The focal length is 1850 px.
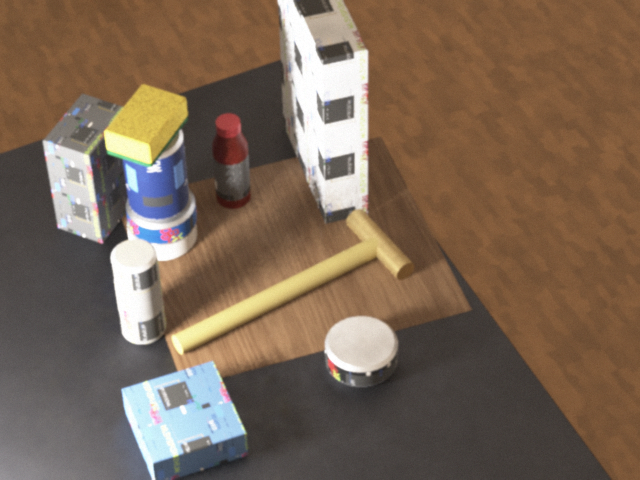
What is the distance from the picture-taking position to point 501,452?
6.832 feet

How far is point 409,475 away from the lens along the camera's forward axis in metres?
2.063

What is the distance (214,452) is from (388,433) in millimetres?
201

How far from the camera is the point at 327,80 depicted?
7.069 ft

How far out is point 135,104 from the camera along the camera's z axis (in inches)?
85.38

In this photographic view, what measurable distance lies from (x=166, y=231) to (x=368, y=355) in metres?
0.301

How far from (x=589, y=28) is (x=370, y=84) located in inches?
18.33

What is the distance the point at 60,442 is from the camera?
210.3 centimetres

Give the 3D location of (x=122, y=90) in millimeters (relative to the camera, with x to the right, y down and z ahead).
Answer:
(-382, -289, 3576)

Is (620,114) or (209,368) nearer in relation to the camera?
(209,368)

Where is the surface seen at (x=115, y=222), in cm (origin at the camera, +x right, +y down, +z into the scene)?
(-25.8, -2.2, 232.9)

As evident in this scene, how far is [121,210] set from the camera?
2.335 meters

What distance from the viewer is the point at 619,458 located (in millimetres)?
2956

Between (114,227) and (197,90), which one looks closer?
(114,227)

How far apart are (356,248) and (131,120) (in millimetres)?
324

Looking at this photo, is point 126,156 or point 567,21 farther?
point 567,21

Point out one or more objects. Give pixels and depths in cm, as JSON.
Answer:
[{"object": "sponge", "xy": [146, 125], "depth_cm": 214.4}, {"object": "box", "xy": [86, 170], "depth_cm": 222.4}]

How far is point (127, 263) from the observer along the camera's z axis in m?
2.108
